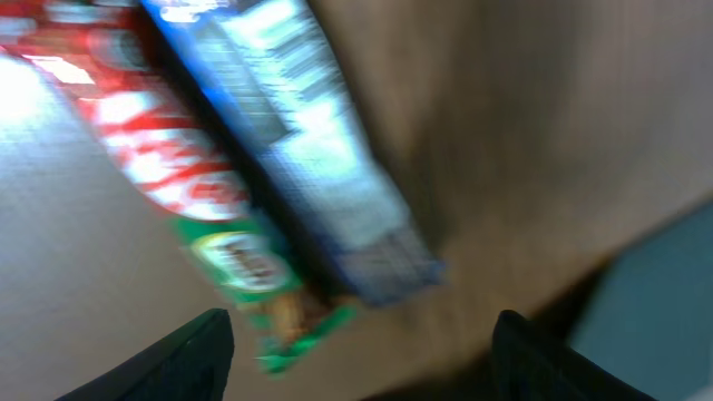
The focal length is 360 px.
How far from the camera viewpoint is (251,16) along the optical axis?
8.8cm

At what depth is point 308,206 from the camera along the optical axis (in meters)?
0.11

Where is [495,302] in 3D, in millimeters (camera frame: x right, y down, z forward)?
(70, 52, 187)

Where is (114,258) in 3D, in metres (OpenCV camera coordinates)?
(-0.086, 0.020, 0.126)

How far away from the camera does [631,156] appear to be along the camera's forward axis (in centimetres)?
17.2

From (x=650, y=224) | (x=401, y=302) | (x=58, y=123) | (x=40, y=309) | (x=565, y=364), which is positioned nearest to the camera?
(x=565, y=364)

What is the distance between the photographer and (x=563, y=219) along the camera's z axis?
0.18m

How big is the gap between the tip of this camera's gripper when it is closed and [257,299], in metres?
0.04

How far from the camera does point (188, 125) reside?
0.303ft

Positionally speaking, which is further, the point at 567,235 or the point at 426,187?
the point at 567,235

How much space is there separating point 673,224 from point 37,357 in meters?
0.31

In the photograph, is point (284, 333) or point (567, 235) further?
point (567, 235)

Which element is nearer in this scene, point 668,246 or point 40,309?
point 40,309

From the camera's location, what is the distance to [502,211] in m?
0.16

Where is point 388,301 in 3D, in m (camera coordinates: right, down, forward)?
(0.011, 0.038, 0.138)

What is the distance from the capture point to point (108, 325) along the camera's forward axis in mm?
136

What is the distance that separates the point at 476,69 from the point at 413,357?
141mm

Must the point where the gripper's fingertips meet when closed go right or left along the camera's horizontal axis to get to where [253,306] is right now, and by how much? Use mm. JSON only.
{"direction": "left", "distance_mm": 34}

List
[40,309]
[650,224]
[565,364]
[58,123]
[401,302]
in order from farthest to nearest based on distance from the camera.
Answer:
[650,224], [401,302], [40,309], [58,123], [565,364]

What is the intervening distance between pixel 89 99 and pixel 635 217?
0.778 ft

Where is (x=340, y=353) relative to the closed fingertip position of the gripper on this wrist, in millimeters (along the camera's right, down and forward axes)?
(-8, 39, 77)

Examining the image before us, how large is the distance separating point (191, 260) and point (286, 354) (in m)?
0.05

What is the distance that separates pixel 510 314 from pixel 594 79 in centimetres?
11.6

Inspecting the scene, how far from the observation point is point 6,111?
4.00 inches

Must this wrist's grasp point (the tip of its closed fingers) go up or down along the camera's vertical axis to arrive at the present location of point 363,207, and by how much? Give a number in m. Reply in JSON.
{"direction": "up", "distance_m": 0.032}

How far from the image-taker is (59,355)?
0.14 m

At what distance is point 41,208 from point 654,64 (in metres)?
0.24
